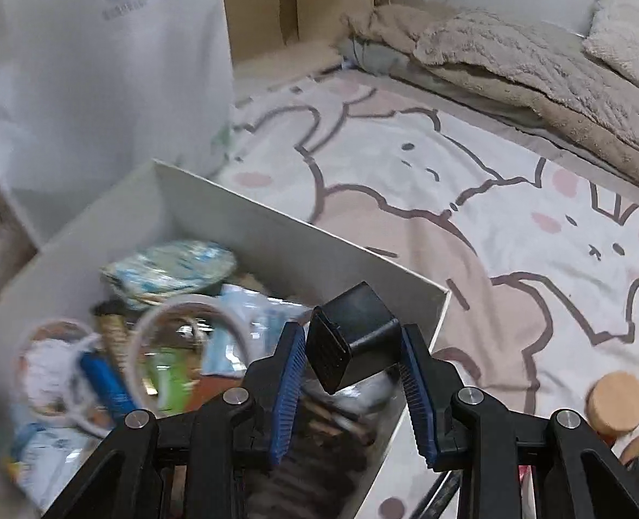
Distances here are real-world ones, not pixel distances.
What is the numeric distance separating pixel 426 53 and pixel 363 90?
161 mm

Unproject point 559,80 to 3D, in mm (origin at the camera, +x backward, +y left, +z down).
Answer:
(-449, -452, -344)

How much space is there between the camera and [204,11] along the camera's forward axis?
25.9cm

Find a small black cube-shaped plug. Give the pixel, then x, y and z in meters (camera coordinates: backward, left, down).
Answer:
(352, 345), at (-0.101, -0.010, 0.027)

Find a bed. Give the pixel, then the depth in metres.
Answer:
(458, 201), 0.393 metres

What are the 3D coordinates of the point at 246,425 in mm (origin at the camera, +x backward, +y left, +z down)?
(-73, 18, 40)

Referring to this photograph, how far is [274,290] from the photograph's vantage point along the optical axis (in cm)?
28.8

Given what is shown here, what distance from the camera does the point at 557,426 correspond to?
57mm

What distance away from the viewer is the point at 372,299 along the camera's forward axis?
113 mm

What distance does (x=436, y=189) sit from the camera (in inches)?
15.98

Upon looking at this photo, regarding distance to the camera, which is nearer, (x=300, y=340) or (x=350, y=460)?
(x=300, y=340)

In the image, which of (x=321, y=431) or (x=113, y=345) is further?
(x=113, y=345)

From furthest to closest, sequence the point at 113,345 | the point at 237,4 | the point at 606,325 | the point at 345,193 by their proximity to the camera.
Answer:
the point at 237,4 > the point at 345,193 > the point at 606,325 > the point at 113,345

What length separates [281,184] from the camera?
419mm

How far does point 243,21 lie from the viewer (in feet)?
2.272

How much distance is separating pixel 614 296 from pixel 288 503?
40.1cm

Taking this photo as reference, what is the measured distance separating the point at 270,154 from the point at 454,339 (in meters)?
0.341

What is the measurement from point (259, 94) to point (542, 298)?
555mm

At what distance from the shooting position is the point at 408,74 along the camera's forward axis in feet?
1.983
